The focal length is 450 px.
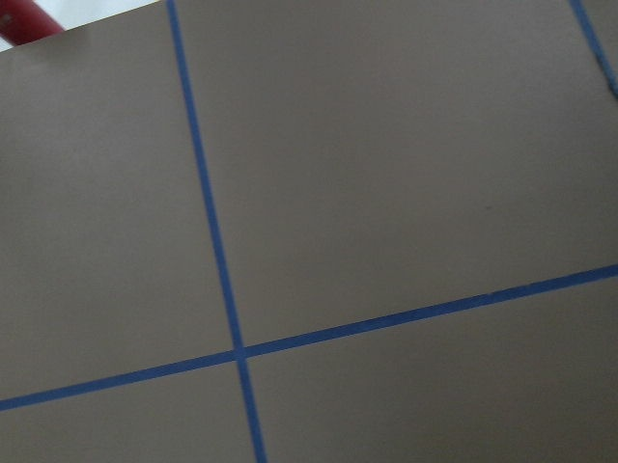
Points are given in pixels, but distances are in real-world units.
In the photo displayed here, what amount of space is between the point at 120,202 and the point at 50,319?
0.444ft

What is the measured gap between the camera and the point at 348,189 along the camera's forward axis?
0.430 meters

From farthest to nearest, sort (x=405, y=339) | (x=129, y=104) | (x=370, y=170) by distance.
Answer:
(x=129, y=104) > (x=370, y=170) > (x=405, y=339)

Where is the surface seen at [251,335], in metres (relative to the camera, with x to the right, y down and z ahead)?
(-0.054, 0.094, 0.417)

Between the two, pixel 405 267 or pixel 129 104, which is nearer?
pixel 405 267

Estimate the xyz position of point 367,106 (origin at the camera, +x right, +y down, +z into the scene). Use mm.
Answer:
(57, -126, 443)

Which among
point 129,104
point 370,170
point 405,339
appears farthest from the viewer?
point 129,104

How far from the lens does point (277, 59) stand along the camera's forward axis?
46.6 centimetres

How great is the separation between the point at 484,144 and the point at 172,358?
355 mm

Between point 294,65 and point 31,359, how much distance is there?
396 mm

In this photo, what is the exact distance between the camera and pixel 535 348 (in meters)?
0.382

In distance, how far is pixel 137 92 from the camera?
48.1cm

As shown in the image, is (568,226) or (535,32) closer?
(568,226)

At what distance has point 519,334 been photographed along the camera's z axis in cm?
38.5

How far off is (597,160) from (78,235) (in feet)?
1.647

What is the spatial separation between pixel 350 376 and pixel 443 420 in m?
0.086

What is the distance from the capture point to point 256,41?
1.550 feet

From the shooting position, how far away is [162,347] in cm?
42.6

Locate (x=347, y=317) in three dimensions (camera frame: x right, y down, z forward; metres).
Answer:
(0.034, 0.076, 0.408)

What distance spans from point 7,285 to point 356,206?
36.5cm

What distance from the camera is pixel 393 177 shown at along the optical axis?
0.426 m

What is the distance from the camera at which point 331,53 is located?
458 millimetres

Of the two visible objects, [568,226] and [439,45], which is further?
[439,45]
